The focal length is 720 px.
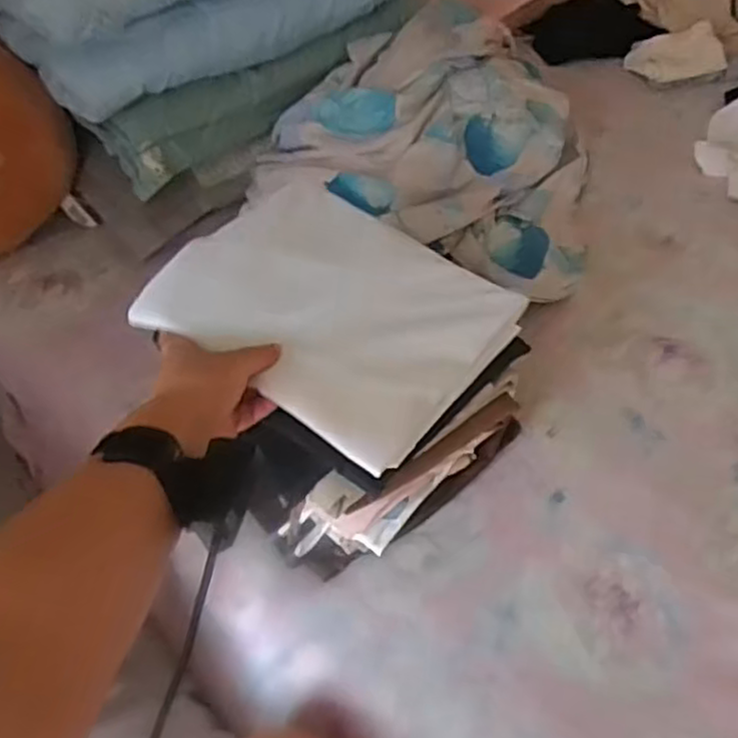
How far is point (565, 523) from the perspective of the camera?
2.381ft

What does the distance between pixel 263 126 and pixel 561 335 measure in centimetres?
58.5

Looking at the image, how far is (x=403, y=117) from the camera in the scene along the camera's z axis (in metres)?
1.053

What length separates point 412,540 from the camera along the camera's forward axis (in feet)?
2.393

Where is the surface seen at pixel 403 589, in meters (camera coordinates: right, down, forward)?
(0.036, 0.218, 0.700)

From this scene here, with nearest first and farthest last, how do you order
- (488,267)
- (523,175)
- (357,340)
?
1. (357,340)
2. (488,267)
3. (523,175)

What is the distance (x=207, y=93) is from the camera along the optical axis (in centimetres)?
111.8

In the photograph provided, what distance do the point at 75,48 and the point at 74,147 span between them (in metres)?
0.200

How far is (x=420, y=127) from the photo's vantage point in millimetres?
1053

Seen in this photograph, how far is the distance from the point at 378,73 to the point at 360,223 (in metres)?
0.539

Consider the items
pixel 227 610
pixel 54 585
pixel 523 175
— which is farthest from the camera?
pixel 523 175

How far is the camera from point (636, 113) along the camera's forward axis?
1.344 m

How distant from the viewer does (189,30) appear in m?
1.035

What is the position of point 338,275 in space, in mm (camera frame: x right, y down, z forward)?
(-25, -85, 680)

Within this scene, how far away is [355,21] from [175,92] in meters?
0.324

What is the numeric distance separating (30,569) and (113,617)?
0.048 metres

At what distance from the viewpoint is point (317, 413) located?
1.970 ft

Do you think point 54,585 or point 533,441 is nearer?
point 54,585

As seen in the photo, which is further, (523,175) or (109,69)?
(523,175)

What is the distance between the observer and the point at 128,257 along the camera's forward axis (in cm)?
107.5

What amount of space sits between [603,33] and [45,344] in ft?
4.230

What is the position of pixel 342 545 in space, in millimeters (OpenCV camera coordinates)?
(-23, 177, 717)

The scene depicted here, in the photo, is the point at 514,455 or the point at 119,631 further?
the point at 514,455
